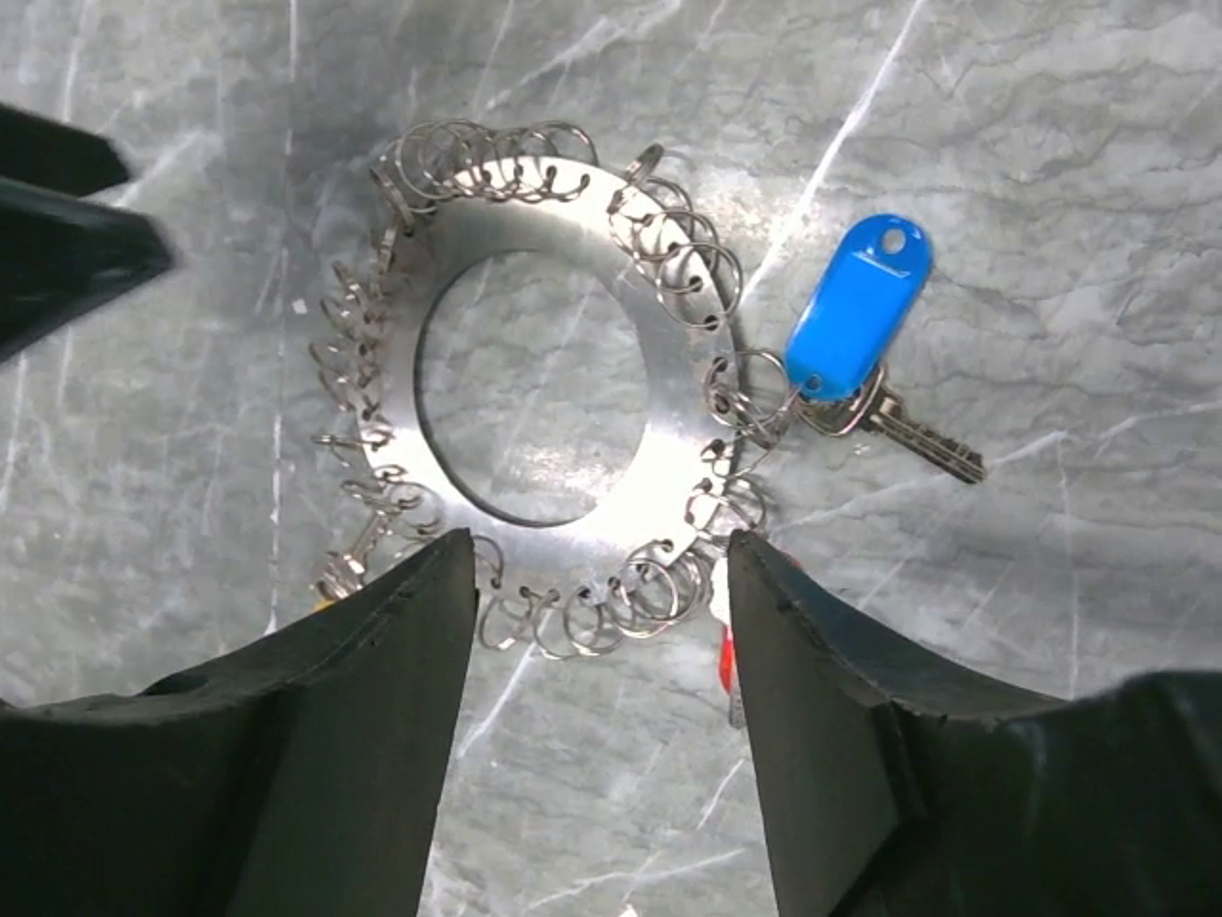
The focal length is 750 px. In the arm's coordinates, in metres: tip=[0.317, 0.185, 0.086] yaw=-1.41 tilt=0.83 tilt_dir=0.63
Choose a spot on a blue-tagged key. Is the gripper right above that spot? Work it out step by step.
Blue-tagged key: pixel (863, 297)
Going straight down, the gripper lands at: (722, 483)
Offset right in the image ≈ 0.037 m
Offset up in the image ≈ 0.051 m
Image right, in the arm's axes = (cos(yaw), sin(yaw)) = (cos(-1.41), sin(-1.41)) = (0.160, -0.987)
Image up, in the arm's axes = (-sin(yaw), cos(yaw)) = (0.987, 0.160)
Move = offset right × image right + offset up × image up = 0.037 × (0.160, -0.987) + 0.051 × (0.987, 0.160) = (0.056, -0.028) m
Target = tip + move = (0.317, 0.185) + (0.056, -0.028) = (0.373, 0.157) m
Length of the move = √(0.056² + (-0.028)²) = 0.063 m
Lined up (within 0.02 m)? 0.063 ≥ 0.02, so no
